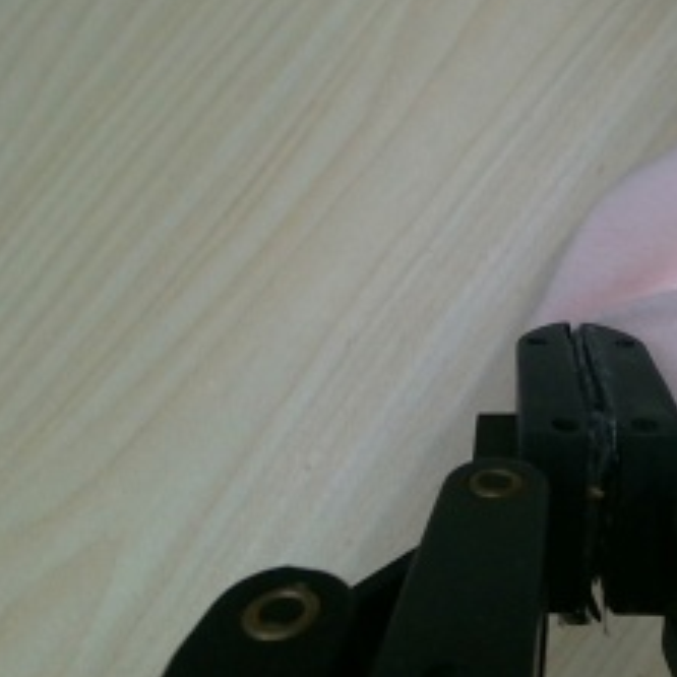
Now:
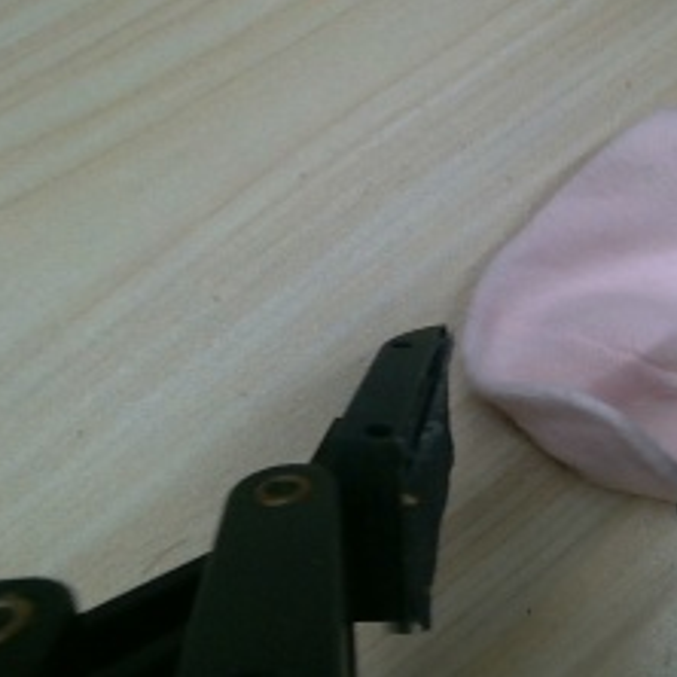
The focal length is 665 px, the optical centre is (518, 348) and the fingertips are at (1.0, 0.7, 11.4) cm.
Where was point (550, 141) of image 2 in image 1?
[548, 240]
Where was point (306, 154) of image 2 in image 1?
[345, 325]
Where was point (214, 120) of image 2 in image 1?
[269, 317]
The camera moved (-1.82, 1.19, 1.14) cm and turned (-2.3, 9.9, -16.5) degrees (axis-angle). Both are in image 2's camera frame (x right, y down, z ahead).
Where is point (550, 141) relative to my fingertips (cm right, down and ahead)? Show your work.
In image 1: (548, 240)
Lens distortion: small
With the camera's turn undone = (548, 240) rotated by (2.3, -9.9, 16.5) degrees = (468, 209)
Parallax in x = 468 - 550 = -82 px
Pixels from centre = 468 - 518 = -50 px
Depth = (focal length · move right - pixels from centre · move ahead) / parallax = (665 · (-1.82) - (-50) · 1.14) / (-82) = (-1210.3 - (-57)) / (-82) = -1153.3 / (-82) = 14.1 cm
Right of the camera = (x - centre x) · depth / focal length = (550 - 518) · 14.1 / 665 = 0.7 cm
Down from the camera = (y - centre y) · depth / focal length = (141 - 348) · 14.1 / 665 = -4.4 cm
From the fingertips = (right, down, depth) - fingertips = (0.7, -4.4, 14.1) - (1.0, 0.7, 11.4) = (-0.3, -5.1, 2.7) cm
Between the fingers? no
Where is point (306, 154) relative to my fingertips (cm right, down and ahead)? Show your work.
In image 1: (345, 325)
Lens distortion: small
With the camera's turn undone = (345, 325) rotated by (2.3, -9.9, 16.5) degrees = (235, 228)
Parallax in y = 228 - 154 = 74 px
Pixels from centre = 228 - 348 = -120 px
Depth = (focal length · move down - pixels from centre · move ahead) / parallax = (665 · 1.19 - (-120) · 1.14) / 74 = (791.35 - (-136.8)) / 74 = 928.15 / 74 = 12.5 cm
Right of the camera = (x - centre x) · depth / focal length = (306 - 518) · 12.5 / 665 = -4.0 cm
Down from the camera = (y - centre y) · depth / focal length = (154 - 348) · 12.5 / 665 = -3.6 cm
From the fingertips = (right, down, depth) - fingertips = (-4.0, -3.6, 12.5) - (1.0, 0.7, 11.4) = (-5.0, -4.3, 1.1) cm
Between the fingers? no
